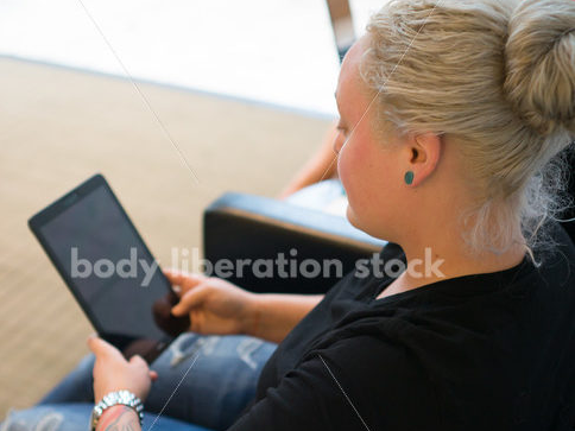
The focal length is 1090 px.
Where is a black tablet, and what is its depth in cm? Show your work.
Location: (109, 270)
Opposite edges: (64, 196), (162, 350)
Size in pixels = √((162 - 64)² + (350 - 196)²) = 183 px
True size ≈ 23.4 cm
Distance = focal length · true size / size in pixels = 1090 · 23.4 / 183 = 139.4 cm
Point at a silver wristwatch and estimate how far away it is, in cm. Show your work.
Location: (112, 401)
Opposite edges: (92, 416), (138, 397)
Size in pixels = √((138 - 92)² + (416 - 397)²) = 50 px
True size ≈ 5.7 cm
Distance = focal length · true size / size in pixels = 1090 · 5.7 / 50 = 124.3 cm
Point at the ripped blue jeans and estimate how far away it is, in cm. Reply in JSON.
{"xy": [168, 420], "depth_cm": 138.0}
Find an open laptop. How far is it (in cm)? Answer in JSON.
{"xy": [340, 4], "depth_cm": 182.9}
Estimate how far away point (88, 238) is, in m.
1.372
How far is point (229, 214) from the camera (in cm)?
160.5
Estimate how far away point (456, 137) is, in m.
1.022
